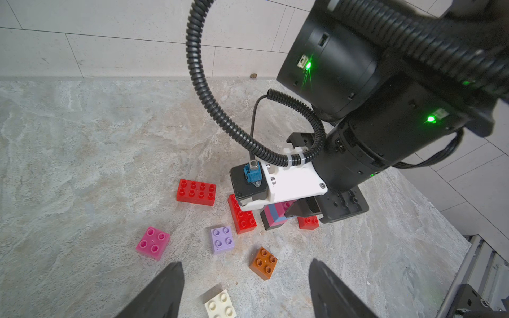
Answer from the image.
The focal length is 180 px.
> Which way is the cream square brick at column 220, row 304 from the hand, and how far along each of the hand's axes? Use metres. Format: JSON Use signs: + is right and up and forward.
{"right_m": -0.033, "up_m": -0.157, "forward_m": 0.064}
